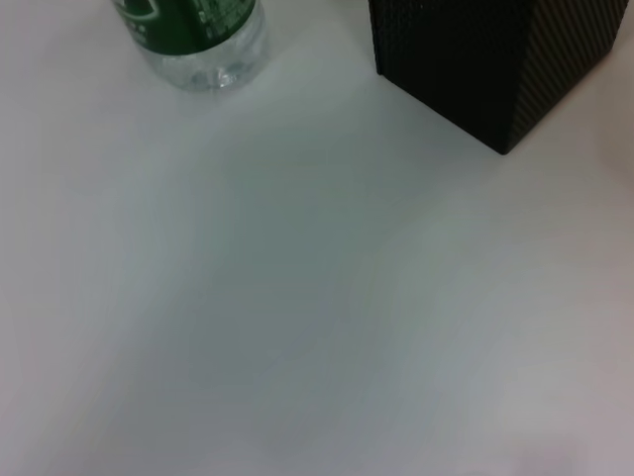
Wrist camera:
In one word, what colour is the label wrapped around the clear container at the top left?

Green

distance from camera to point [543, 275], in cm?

22.0 cm

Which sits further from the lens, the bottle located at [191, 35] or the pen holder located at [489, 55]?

the bottle

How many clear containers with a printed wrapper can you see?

There is one.

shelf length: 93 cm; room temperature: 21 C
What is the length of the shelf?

The shelf is 93 cm long.

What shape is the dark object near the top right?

Boxy, with straight edges

